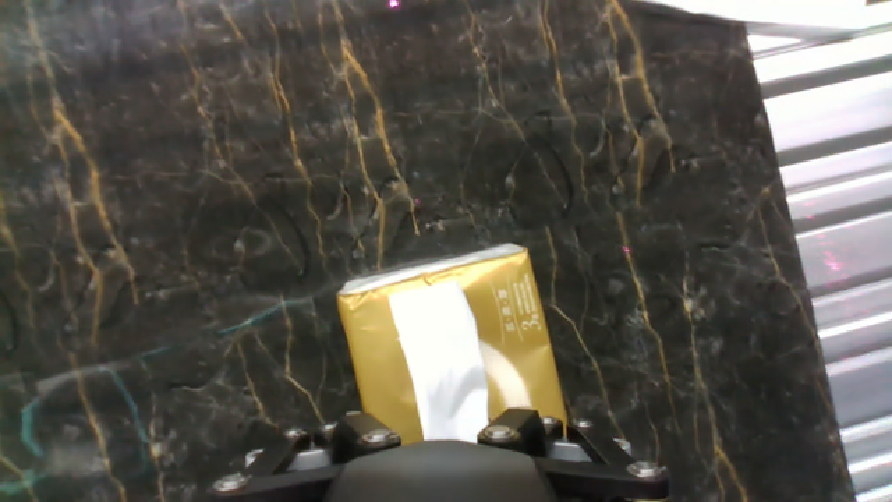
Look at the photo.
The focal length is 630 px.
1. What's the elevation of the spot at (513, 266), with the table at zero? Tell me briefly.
Its height is 5.5 centimeters.
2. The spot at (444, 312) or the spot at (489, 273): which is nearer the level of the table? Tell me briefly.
The spot at (489, 273) is lower.
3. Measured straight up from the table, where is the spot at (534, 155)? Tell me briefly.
Its height is 0.0 centimeters.
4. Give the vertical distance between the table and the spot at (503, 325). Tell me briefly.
It's 5.5 centimeters up.
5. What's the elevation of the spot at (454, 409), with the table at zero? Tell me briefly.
It's 9.7 centimeters up.
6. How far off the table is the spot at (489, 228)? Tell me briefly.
It's 0.0 centimeters up.
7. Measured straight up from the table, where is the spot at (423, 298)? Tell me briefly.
It's 9.2 centimeters up.
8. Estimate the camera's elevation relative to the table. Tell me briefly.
The camera is at 33.9 centimeters.
